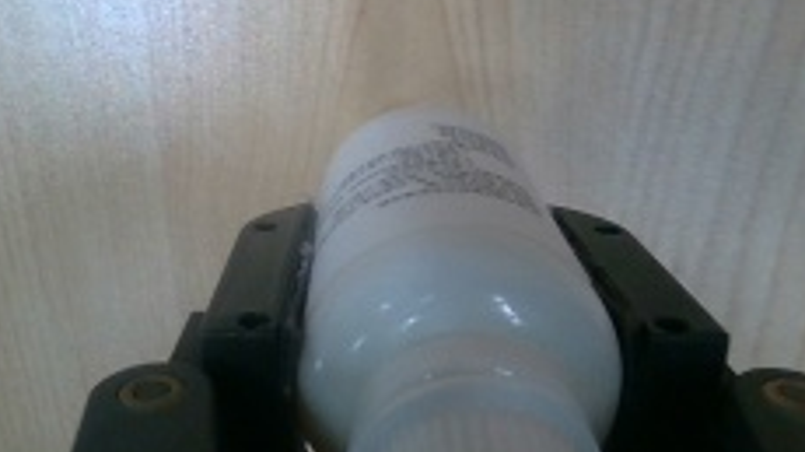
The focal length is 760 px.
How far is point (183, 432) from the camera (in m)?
0.066
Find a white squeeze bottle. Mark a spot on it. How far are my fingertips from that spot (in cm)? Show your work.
Where the fingertips would meet: pixel (412, 282), depth: about 11.2 cm
White squeeze bottle: pixel (460, 355), depth: about 6.8 cm
Forward = object depth - fingertip depth = 6.8 - 11.2 = -4.4 cm
Right of the fingertips: about 0.1 cm
Down from the fingertips: about 0.4 cm
Distance = sqrt(forward^2 + right^2 + down^2) = sqrt((-4.4)^2 + 0.1^2 + 0.4^2) = 4.4 cm
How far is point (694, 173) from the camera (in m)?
0.152
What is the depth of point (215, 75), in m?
0.142
